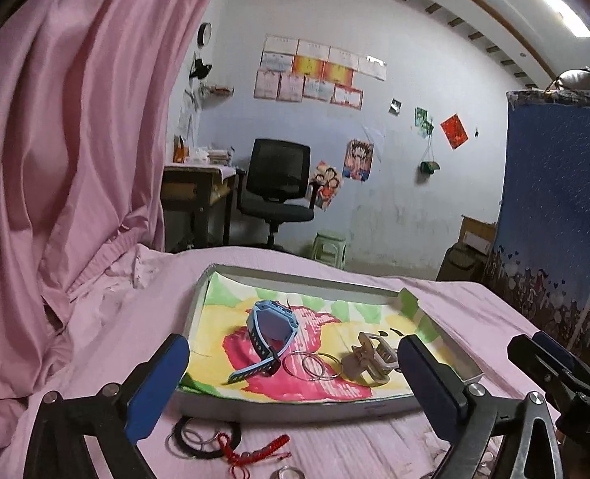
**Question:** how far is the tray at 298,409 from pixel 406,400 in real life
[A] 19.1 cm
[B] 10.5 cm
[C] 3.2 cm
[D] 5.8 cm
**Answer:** B

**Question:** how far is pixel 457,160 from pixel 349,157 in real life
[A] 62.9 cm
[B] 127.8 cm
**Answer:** B

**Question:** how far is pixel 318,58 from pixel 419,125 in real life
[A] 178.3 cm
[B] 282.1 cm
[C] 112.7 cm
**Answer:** C

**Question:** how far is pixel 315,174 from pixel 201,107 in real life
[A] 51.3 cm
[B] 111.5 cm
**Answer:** B

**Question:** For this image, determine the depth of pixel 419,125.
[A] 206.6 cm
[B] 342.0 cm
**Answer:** A

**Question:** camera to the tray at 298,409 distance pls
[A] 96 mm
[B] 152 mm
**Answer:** B

